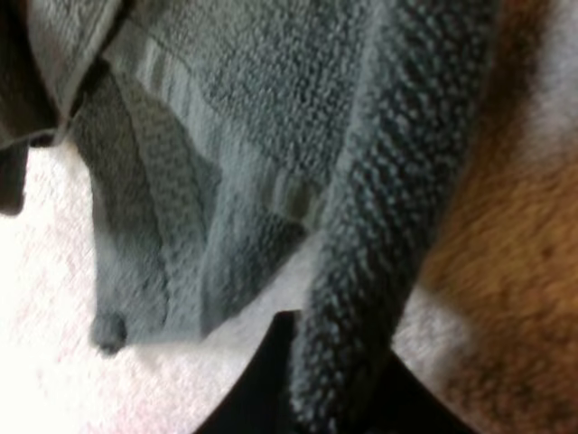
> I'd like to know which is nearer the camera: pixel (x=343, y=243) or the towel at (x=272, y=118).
Pixel (x=343, y=243).
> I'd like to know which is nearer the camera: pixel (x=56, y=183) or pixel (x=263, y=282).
Pixel (x=263, y=282).
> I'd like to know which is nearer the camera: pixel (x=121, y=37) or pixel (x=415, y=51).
Pixel (x=415, y=51).
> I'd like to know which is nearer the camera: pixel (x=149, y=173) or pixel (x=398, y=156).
Pixel (x=398, y=156).
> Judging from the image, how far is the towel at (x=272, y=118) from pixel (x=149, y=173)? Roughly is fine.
About 7cm.
